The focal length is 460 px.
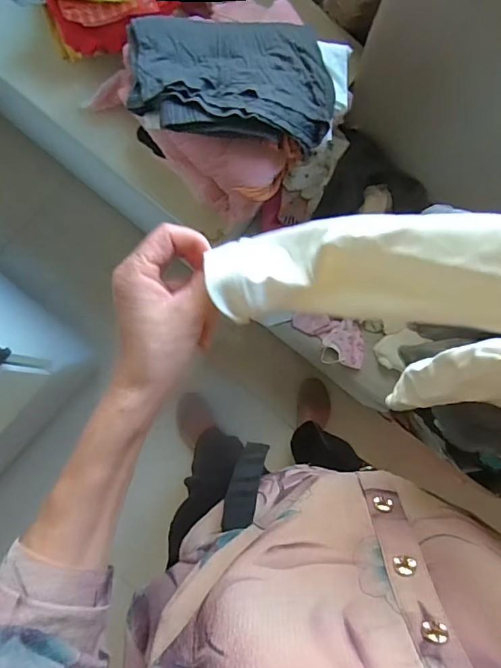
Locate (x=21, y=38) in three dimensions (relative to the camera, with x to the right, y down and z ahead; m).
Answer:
(-0.406, -0.524, 0.807)

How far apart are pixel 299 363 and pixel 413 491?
99.4 cm

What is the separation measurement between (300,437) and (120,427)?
3.202ft

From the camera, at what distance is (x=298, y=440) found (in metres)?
1.222

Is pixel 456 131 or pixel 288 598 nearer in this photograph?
pixel 288 598

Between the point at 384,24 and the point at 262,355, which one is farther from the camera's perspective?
the point at 262,355

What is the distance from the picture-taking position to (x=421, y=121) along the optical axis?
0.905 metres

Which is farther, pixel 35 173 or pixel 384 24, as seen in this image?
pixel 35 173

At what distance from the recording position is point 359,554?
277 millimetres

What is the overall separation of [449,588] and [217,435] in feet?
2.156

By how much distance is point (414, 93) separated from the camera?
866 mm

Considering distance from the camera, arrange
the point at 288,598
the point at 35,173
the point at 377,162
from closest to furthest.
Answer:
1. the point at 288,598
2. the point at 377,162
3. the point at 35,173

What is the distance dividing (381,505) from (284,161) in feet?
1.787

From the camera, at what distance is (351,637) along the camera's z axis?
0.217 m

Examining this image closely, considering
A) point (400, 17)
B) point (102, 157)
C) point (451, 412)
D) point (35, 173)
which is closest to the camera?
point (451, 412)

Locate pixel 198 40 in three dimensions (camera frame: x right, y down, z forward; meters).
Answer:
(-0.075, -0.424, 0.659)

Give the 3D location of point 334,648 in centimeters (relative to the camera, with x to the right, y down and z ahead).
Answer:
(3.8, 14.4, 20.8)

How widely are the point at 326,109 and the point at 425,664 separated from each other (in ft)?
2.168

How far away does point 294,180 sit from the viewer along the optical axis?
3.200 feet

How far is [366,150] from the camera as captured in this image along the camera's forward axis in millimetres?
1012

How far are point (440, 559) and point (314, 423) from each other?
0.984 m

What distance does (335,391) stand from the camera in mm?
1260

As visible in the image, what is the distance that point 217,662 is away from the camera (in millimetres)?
214
